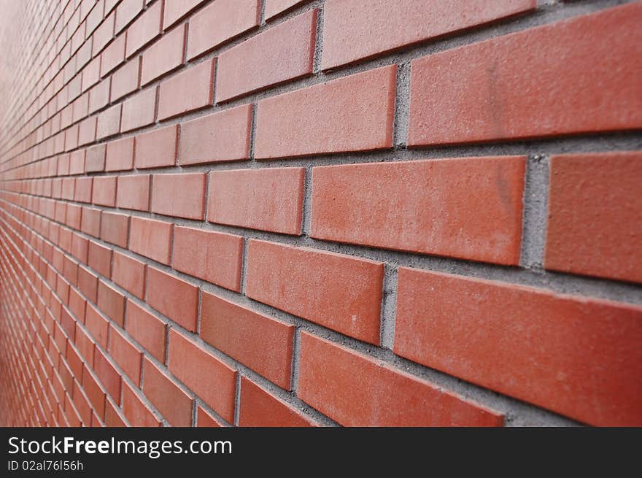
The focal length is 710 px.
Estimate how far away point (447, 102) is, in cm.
46.9
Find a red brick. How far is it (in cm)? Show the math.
Location: (424, 206)
Edge pixels: (312, 202), (520, 211)
Apparent size = √((520 − 312)² + (211 − 202)²) = 208 px
True size ≈ 14.0 cm
Distance = focal length × true size / apparent size = 710 × 14.0 / 208 = 47.8 cm
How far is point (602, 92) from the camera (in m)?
0.389
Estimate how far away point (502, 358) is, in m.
0.430
